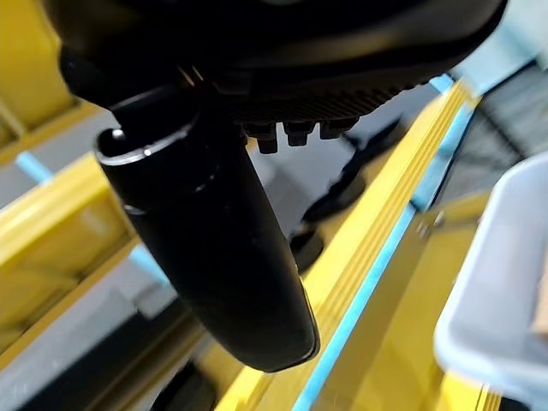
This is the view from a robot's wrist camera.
What's the depth of point (284, 297) in this frame?
A) 8.3 cm B) 15.1 cm C) 27.6 cm D) 4.5 cm
Answer: A
is point (521, 214) more distant from the lens than point (379, 99)
A) No B) Yes
Answer: B
whats closer to the camera point (325, 109) or point (521, 165)
A) point (325, 109) B) point (521, 165)
Answer: A
Work out how far point (436, 68) is from the camera's viewpoint.
A) 2.5 cm B) 5.2 cm
Answer: B
What's the range from the camera to point (352, 83)?
A) 2.9 cm B) 5.5 cm C) 10.6 cm
Answer: B
